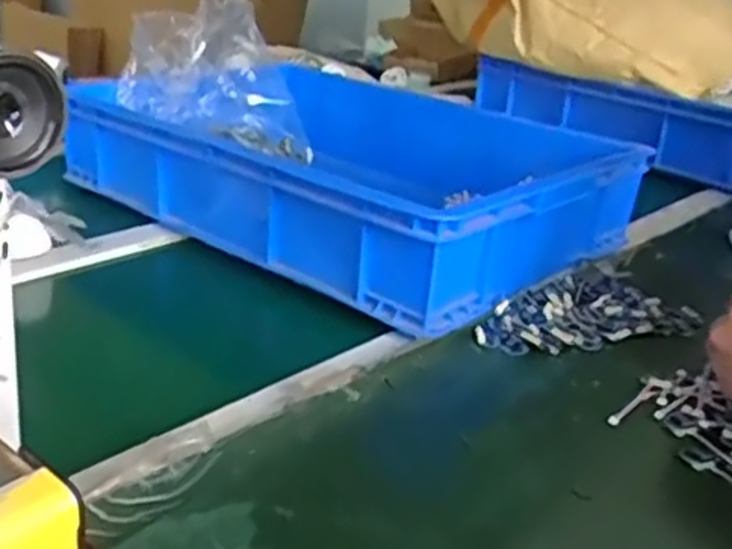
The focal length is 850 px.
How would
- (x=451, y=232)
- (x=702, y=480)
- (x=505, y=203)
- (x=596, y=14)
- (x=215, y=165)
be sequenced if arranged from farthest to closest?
(x=596, y=14), (x=215, y=165), (x=505, y=203), (x=451, y=232), (x=702, y=480)

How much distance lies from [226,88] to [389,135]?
0.284 meters

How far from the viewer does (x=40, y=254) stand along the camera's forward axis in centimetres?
86.7

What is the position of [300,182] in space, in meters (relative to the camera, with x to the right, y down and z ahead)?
(-0.061, -0.085, 0.790)

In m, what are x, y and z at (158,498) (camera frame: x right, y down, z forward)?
(-0.128, 0.138, 0.519)

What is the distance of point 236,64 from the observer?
1.104m

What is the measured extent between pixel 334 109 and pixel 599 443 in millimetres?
779

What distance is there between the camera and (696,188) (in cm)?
129.2

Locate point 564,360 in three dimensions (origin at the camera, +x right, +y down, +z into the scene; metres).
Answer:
(0.176, 0.077, 0.774)

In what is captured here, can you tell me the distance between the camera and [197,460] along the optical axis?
550 mm

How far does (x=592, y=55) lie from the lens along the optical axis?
1410 mm

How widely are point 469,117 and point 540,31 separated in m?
0.397

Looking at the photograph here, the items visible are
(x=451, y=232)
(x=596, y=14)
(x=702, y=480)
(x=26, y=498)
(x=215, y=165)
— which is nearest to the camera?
(x=26, y=498)

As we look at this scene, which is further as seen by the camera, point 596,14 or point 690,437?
point 596,14

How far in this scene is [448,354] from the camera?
2.453 ft

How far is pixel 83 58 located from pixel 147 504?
7.746 feet

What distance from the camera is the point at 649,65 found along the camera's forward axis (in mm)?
1337

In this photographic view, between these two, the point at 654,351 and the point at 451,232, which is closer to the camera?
the point at 451,232

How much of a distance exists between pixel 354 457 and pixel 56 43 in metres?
2.300

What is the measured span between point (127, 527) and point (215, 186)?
18.40 inches

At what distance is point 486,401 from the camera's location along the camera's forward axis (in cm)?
69.3

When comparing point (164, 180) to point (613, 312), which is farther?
point (164, 180)

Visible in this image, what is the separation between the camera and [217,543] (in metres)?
0.503
